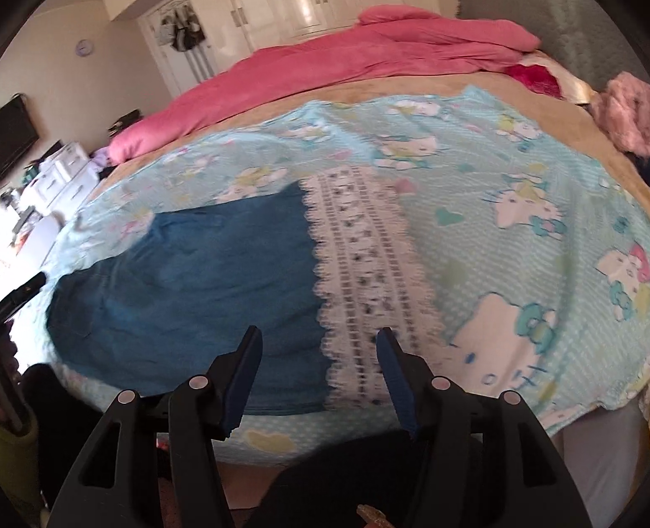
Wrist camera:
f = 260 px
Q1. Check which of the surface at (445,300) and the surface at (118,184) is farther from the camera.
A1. the surface at (118,184)

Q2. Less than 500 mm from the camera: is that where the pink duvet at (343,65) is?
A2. no

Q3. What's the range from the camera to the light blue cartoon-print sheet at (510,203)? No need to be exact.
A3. about 196 mm

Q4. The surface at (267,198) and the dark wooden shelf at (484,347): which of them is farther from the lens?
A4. The camera can't see the dark wooden shelf from here.

